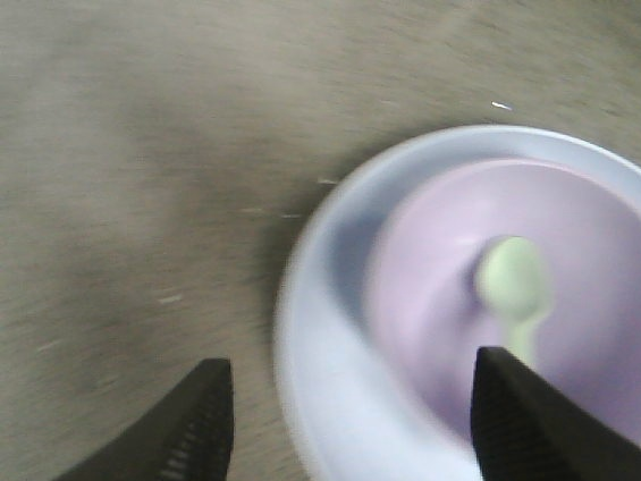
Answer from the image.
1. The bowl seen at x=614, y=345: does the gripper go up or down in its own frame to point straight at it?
down
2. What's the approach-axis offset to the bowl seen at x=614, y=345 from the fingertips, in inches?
roughly 5.1 in
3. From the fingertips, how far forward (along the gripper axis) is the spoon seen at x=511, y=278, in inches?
roughly 6.2 in
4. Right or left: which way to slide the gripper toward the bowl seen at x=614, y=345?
right
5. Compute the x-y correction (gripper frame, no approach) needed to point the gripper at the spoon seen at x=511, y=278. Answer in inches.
right 3.3 in, down 1.9 in
